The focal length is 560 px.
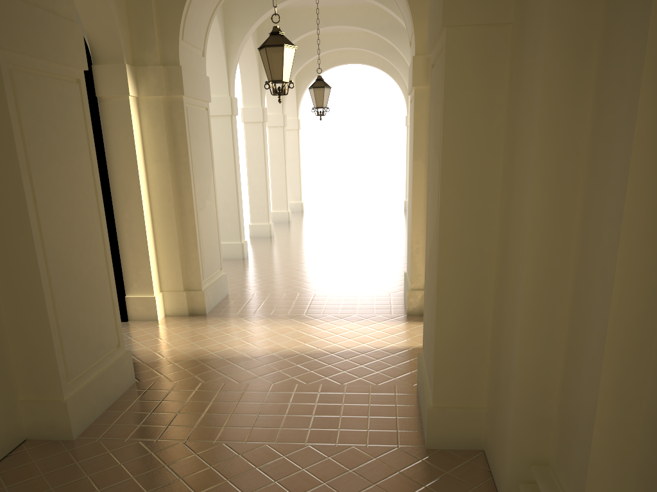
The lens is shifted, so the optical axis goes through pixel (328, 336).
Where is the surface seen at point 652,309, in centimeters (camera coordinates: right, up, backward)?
(174, 14, -302)

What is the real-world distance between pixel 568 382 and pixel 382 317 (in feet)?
19.1

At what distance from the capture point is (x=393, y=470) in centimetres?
497

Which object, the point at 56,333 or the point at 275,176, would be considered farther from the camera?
the point at 275,176

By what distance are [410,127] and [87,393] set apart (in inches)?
265

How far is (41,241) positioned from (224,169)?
9591 millimetres

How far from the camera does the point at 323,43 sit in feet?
65.7

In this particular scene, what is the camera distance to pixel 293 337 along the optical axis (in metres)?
8.58

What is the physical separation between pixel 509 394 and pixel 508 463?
0.52m

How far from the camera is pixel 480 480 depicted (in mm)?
4787

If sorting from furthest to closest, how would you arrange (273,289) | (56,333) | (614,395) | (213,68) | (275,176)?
(275,176) > (213,68) > (273,289) > (56,333) > (614,395)

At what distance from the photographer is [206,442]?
18.2 feet

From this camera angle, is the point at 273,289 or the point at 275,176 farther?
the point at 275,176

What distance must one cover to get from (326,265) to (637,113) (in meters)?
11.2

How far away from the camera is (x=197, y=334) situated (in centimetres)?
882

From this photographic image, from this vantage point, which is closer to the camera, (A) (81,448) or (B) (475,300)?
(B) (475,300)

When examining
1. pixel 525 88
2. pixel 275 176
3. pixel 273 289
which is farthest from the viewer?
pixel 275 176

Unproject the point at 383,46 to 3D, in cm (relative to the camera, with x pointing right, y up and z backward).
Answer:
(194, 1025, -1990)

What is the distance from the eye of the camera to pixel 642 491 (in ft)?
10.5

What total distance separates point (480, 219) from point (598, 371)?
1885 mm

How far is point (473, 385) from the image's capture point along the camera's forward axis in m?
5.13

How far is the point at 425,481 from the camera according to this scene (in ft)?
15.7

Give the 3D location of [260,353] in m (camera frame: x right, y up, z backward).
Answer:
(-0.96, -0.26, -7.91)
